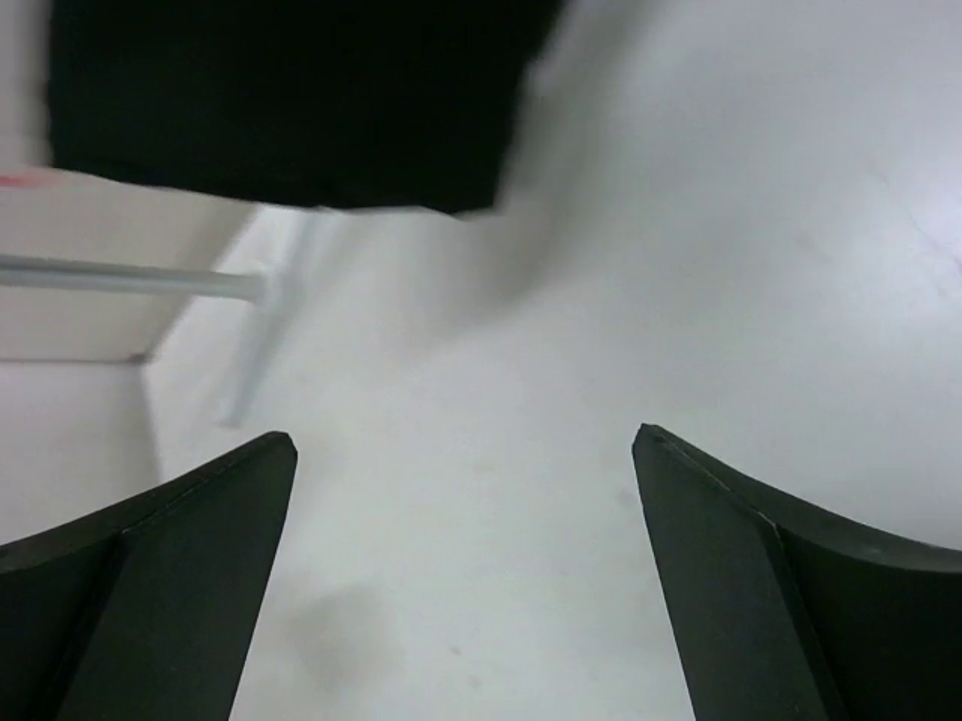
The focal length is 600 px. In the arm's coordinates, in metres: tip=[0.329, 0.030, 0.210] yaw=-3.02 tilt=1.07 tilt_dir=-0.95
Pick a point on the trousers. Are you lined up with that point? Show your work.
Trousers: at (301, 113)
Where the gripper would land, going straight down: (740, 401)
Offset right in the image ≈ -0.114 m
Offset up in the image ≈ 0.125 m
Image right, in the arm's axes = (cos(yaw), sin(yaw)) = (cos(-3.02), sin(-3.02)) = (-0.993, -0.121)
Image up, in the arm's axes = (-sin(yaw), cos(yaw)) = (0.121, -0.993)
Move = offset right · image right + offset up · image up = -0.114 · (-0.993, -0.121) + 0.125 · (0.121, -0.993) = (0.128, -0.110) m
New position = tip + move = (0.329, 0.030) + (0.128, -0.110) = (0.457, -0.080) m
Length of the move = √(0.128² + (-0.110)²) = 0.169 m
Lined up (within 0.02 m)? 0.169 ≥ 0.02, so no
